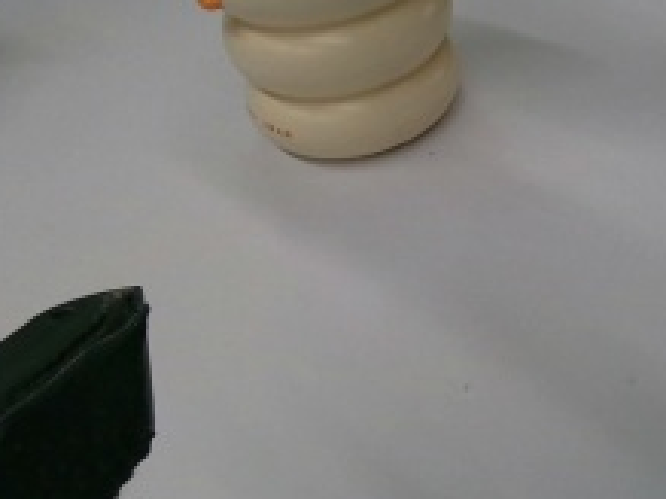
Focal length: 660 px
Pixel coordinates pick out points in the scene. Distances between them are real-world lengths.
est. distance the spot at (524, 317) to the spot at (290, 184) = 0.130 metres
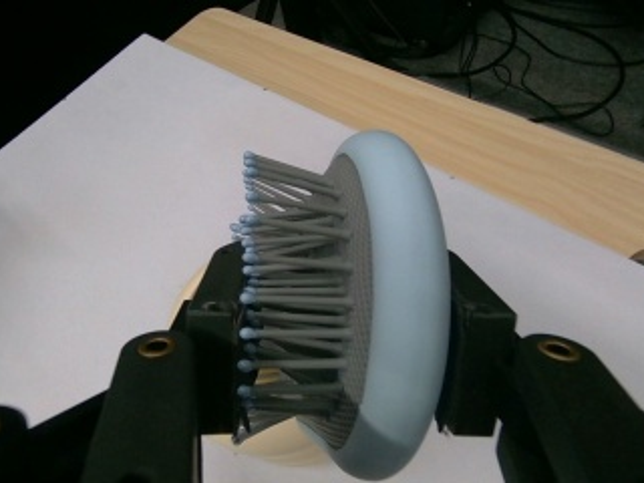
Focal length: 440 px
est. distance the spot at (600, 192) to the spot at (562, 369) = 0.324 metres
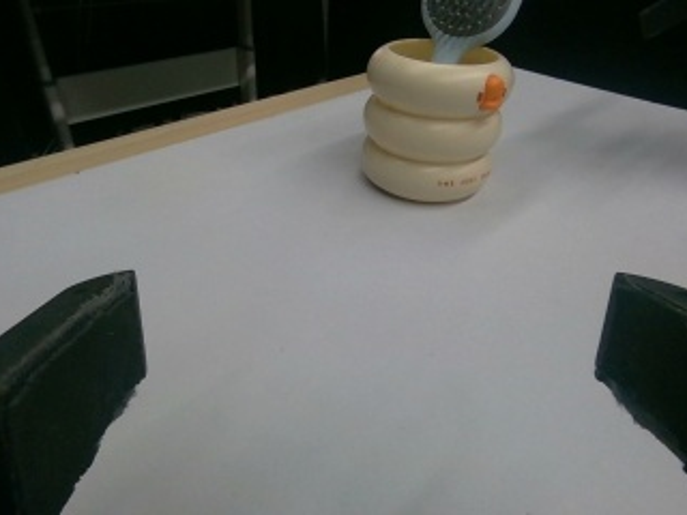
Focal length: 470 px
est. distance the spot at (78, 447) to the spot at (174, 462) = 0.133 metres
